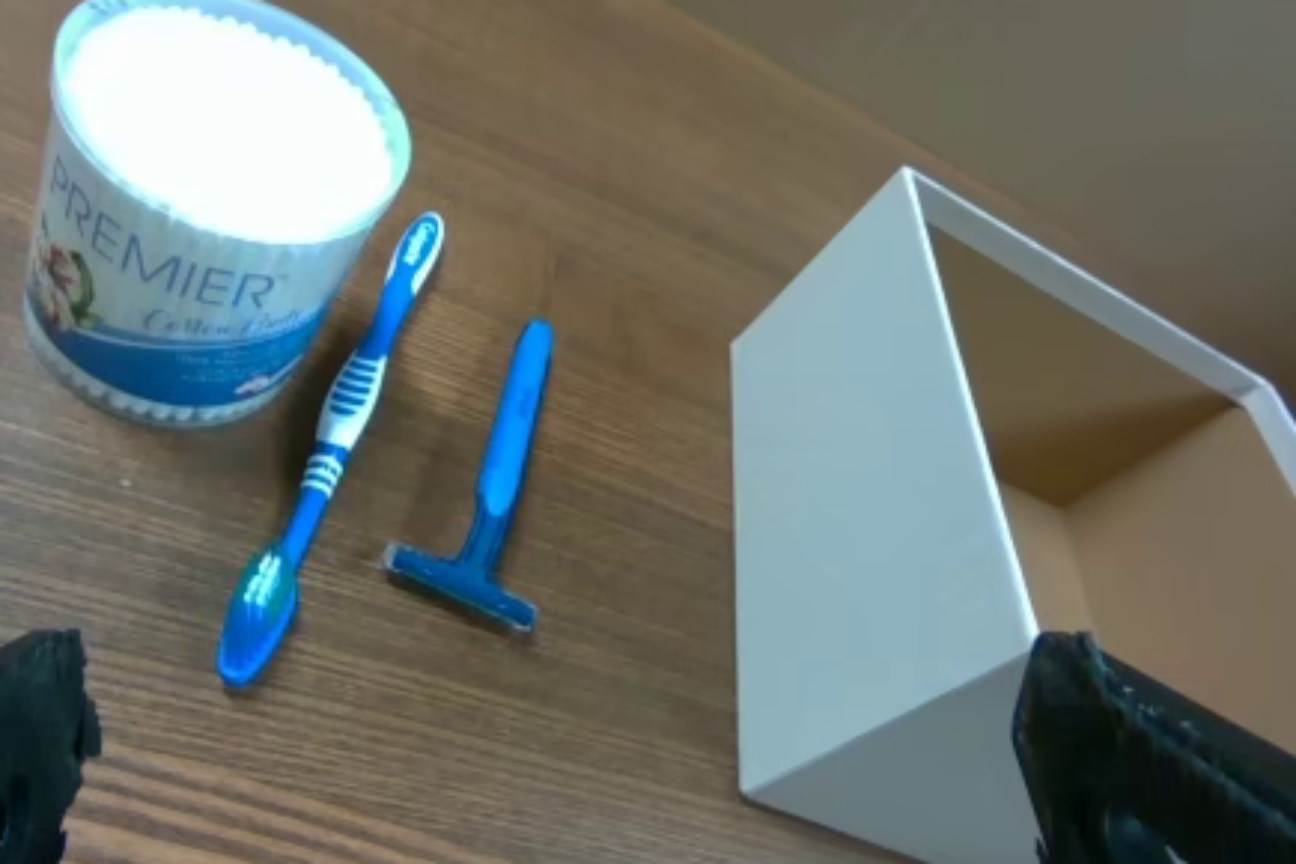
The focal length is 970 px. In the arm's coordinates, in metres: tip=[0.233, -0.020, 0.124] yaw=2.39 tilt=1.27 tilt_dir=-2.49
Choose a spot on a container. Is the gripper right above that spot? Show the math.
Container: at (171, 308)
Where the gripper would land: below the image
Gap right in the image: about -0.049 m
Gap up in the image: about 0.114 m
Image right, in the arm's axes = (cos(yaw), sin(yaw)) = (cos(2.39), sin(2.39)) = (-0.731, 0.683)
Image up, in the arm's axes = (-sin(yaw), cos(yaw)) = (-0.683, -0.731)
Move = gap right * image right + gap up * image up = -0.049 * (-0.731, 0.683) + 0.114 * (-0.683, -0.731) = (-0.042, -0.117) m
Goal = tip + move = (0.233, -0.020) + (-0.042, -0.117) = (0.191, -0.137) m
Distance to move = sqrt((-0.042)^2 + (-0.117)^2) = 0.124 m
Lined up (within 0.02 m)? 0.124 >= 0.02, so no
